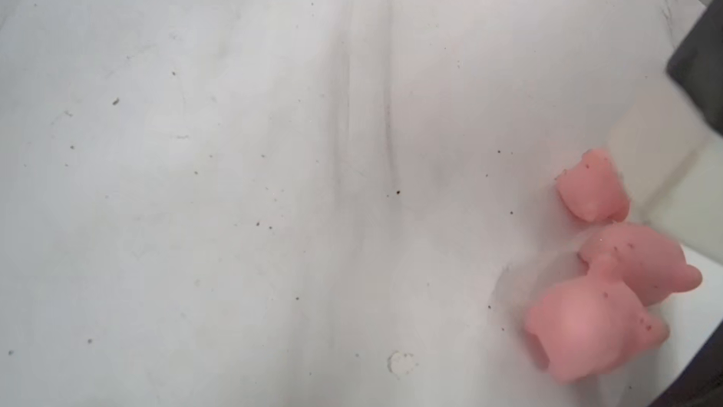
- Tell me the width of the pink pig at <592, 327> in the real world. (in m) No need to be exact.
= 0.04
- how far away is the pink pig at <592, 327> from the camera in this shot
(in m) No need to be exact.
= 0.17
